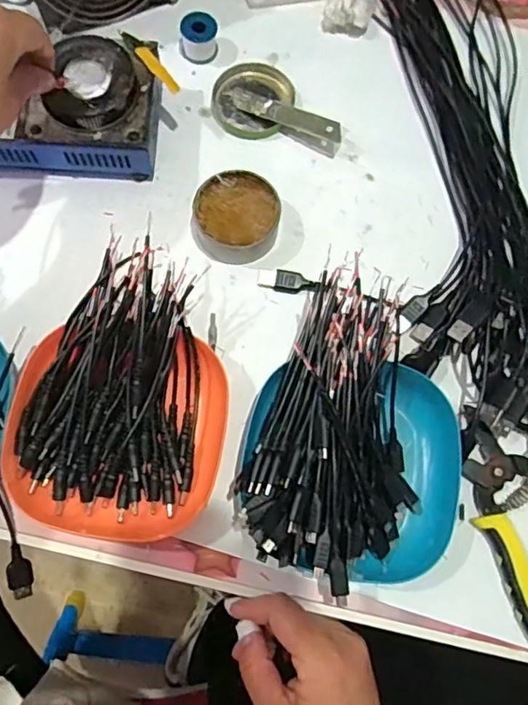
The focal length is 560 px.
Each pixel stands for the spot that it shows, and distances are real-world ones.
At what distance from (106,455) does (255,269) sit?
17.6 centimetres

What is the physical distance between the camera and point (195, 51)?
47.4 centimetres

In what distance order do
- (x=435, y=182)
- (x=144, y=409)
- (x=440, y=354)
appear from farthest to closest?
(x=435, y=182), (x=440, y=354), (x=144, y=409)

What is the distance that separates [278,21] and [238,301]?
26.3 cm

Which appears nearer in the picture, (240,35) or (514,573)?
(514,573)

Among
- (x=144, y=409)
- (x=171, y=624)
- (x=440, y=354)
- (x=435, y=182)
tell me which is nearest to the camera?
(x=144, y=409)

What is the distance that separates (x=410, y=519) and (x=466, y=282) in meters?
0.174

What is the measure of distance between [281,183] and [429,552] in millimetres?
292

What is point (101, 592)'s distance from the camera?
0.829 meters

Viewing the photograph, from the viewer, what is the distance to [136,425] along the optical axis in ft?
1.191

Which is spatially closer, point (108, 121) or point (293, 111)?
point (108, 121)

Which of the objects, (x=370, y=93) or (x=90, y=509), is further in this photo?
(x=370, y=93)

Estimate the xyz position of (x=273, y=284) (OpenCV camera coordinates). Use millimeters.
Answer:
(7, -51, 426)

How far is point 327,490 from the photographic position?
0.351 m

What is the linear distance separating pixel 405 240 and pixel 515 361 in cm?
12.3

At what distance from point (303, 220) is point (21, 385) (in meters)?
0.241

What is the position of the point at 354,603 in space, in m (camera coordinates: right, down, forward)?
(0.060, 0.166, 0.369)

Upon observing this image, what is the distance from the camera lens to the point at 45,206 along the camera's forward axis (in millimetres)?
431

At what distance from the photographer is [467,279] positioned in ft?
1.349

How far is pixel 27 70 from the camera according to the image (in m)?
0.360

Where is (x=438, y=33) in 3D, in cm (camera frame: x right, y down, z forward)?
(15.1, -27.6, 48.7)

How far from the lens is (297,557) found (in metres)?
0.341

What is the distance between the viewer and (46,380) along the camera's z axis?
36.5cm
